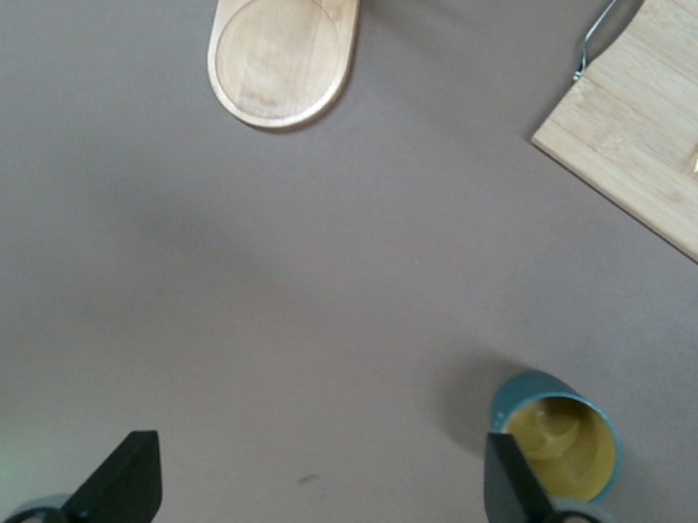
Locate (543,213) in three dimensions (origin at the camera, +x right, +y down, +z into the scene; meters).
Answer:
(0.167, -0.041, 0.470)

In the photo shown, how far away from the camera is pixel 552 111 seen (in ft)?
1.498

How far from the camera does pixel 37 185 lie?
1.847 feet

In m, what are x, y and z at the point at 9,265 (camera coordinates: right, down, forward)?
(-0.348, 0.004, 0.566)

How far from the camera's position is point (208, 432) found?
1.703 ft

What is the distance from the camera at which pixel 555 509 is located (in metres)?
0.114

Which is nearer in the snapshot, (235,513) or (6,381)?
(235,513)

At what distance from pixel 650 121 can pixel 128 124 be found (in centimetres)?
47.6

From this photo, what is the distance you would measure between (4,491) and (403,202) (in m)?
0.491

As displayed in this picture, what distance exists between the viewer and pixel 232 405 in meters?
0.516

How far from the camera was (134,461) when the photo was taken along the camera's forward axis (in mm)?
135

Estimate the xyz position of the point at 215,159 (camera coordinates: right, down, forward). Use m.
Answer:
(-0.128, -0.097, 0.528)

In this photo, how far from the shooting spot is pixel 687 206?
435mm

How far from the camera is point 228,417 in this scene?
51.6cm

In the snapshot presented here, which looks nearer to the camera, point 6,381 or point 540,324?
point 540,324

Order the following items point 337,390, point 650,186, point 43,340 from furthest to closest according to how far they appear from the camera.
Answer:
point 43,340, point 337,390, point 650,186

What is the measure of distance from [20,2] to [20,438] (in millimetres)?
451

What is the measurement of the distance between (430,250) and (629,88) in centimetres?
21.1

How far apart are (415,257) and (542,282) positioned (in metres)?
0.110

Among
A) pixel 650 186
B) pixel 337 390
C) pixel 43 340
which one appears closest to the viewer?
pixel 650 186

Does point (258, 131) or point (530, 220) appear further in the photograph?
point (258, 131)

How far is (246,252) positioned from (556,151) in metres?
0.289

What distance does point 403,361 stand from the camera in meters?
0.488
